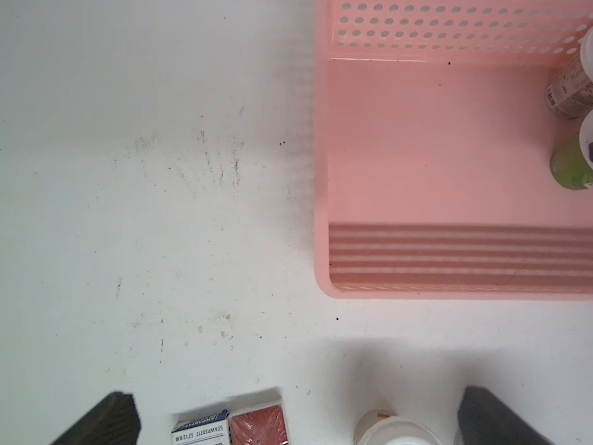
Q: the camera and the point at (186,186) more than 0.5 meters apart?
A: No.
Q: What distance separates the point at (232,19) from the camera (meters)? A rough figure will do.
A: 0.39 meters.
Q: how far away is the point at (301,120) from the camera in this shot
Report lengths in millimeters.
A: 365 millimeters.
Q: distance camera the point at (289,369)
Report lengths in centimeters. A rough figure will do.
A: 32 centimeters.
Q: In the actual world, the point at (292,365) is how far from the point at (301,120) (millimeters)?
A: 229 millimeters.
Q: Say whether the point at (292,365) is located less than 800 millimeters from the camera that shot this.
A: Yes.
